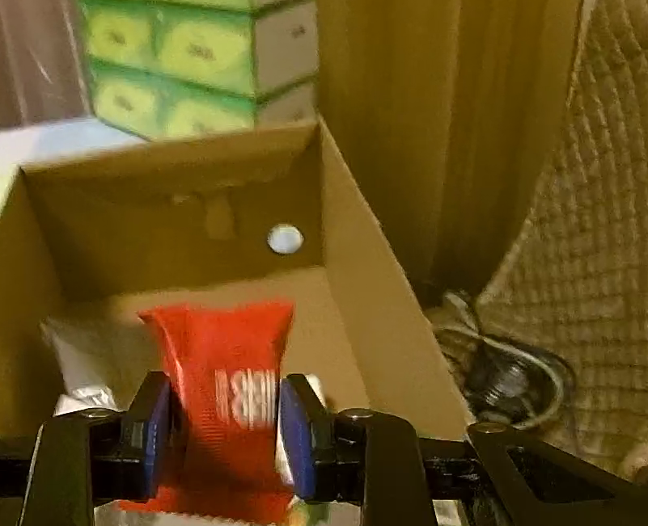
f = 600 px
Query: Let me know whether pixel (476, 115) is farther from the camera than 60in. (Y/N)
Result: N
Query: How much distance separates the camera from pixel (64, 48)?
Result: About 55.5in from the camera.
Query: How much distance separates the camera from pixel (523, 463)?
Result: The camera is 3.3in from pixel (523, 463).
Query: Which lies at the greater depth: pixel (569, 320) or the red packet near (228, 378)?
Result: pixel (569, 320)
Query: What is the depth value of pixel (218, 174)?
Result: Pixel (218, 174) sits about 15.9in away.
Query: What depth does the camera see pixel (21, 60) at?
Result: Close to 55.7in.
